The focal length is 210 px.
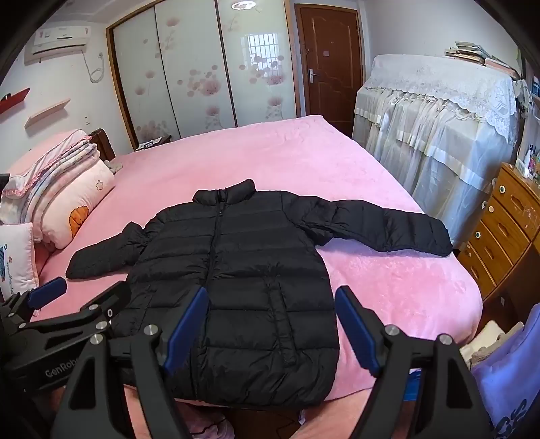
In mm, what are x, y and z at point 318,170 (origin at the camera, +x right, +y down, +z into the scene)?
(185, -246, 781)

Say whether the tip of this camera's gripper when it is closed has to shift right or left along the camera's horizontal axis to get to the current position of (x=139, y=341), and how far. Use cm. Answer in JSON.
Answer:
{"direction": "left", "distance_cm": 6.0}

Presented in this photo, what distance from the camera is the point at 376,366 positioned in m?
0.068

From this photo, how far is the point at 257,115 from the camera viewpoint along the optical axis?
2.098m

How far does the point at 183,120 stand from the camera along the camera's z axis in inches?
81.15

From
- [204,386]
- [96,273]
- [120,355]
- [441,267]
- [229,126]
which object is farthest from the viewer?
[229,126]

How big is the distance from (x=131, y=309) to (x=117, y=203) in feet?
2.558

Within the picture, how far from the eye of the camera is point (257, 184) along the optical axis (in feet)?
2.485

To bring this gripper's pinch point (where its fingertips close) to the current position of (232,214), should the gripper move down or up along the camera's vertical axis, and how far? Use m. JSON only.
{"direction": "up", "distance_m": 0.088}

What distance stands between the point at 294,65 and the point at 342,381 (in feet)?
8.228

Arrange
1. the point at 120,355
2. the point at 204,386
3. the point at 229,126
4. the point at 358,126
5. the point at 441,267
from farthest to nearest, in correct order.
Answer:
1. the point at 229,126
2. the point at 358,126
3. the point at 441,267
4. the point at 204,386
5. the point at 120,355

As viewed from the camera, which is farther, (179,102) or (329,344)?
(179,102)

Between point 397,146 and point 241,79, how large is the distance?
5.664ft

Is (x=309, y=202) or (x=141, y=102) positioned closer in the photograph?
(x=309, y=202)

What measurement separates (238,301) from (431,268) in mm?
450

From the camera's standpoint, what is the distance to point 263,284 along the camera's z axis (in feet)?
1.312

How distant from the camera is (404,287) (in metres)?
0.375

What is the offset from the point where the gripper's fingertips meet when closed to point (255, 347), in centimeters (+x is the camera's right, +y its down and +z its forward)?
(-2.7, 15.1, 17.3)

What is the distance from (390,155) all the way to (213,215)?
1.346 m

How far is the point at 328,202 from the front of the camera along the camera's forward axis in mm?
570

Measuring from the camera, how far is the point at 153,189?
89.9cm

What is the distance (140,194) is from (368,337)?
1111 mm

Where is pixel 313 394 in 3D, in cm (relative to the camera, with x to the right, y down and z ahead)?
(6.5, 25.1, 24.6)

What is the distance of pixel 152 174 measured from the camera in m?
1.080

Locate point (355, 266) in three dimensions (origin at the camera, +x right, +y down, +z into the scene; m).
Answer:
(0.194, 0.078, 0.449)

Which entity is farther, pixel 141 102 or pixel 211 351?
pixel 141 102

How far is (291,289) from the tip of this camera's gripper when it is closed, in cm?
27.0
